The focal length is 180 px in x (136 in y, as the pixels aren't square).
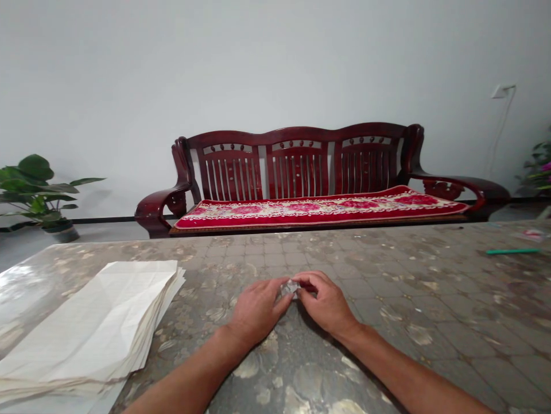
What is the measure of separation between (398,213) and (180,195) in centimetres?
129.7

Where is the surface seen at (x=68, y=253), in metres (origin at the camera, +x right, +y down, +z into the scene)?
(-0.692, 0.206, 0.559)

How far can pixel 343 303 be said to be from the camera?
12.11 inches

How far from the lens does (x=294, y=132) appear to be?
4.109ft

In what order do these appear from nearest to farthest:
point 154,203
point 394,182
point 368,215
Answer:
1. point 154,203
2. point 368,215
3. point 394,182

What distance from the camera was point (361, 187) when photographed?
1452 millimetres

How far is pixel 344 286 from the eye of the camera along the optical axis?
420mm

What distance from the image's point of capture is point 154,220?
860 millimetres

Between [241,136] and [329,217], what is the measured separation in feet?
3.081

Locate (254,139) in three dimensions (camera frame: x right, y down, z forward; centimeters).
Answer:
(-15.1, -63.1, 125.5)

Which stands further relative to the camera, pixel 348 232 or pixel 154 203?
pixel 154 203

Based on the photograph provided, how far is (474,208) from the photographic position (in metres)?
0.990

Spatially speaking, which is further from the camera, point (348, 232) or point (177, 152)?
point (177, 152)

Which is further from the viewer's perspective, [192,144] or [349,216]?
[192,144]

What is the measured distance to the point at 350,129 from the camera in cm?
129.2

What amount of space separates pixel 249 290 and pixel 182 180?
1.221 meters

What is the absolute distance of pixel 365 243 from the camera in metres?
0.574

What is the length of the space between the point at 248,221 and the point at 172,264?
1.792 ft

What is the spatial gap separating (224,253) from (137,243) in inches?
13.29

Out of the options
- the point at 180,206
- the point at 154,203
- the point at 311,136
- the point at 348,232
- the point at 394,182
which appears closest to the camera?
the point at 348,232

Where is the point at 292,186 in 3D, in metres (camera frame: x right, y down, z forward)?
(0.129, -0.208, 1.405)

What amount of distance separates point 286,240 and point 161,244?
0.420 metres

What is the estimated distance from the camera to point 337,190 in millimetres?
1433
